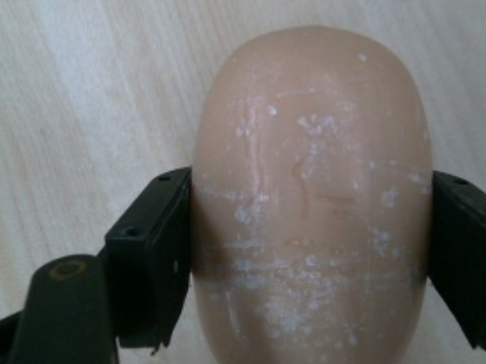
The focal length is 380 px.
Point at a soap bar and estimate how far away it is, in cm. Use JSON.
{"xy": [312, 169], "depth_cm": 7.3}
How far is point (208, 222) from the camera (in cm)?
8.0
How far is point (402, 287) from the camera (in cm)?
7.8
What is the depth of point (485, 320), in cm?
6.9
